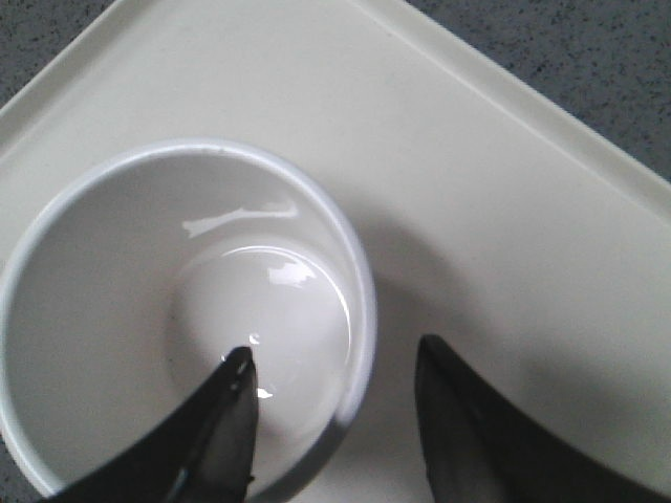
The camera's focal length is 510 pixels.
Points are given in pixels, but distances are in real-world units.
distance from the point at column 85, row 197 to the point at column 337, row 390 is roughly 4 inches
In this image, the depth of the point at column 438, row 40 is roughly 9 inches.
Straight-line distance, the point at column 241, row 362 to the point at column 577, row 406: 6 inches.
Judging by eye, the point at column 85, row 197 is 5 inches from the camera.
In terms of distance to the camera, between the point at column 337, row 390 and the point at column 241, row 362 the larger belongs to the point at column 337, row 390.
The distance separating the point at column 323, row 130 and the point at column 415, row 347 is roughly 4 inches.
